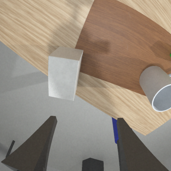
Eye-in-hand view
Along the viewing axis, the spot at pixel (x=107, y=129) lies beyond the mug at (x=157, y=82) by 61.5 in.
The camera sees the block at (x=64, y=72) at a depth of 8.6 in.
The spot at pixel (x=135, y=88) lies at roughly 12.5 in from the camera.
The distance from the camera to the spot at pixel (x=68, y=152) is 95.1 in.
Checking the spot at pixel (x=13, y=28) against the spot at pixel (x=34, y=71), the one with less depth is the spot at pixel (x=13, y=28).
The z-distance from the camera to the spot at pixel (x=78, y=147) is 87.6 in.
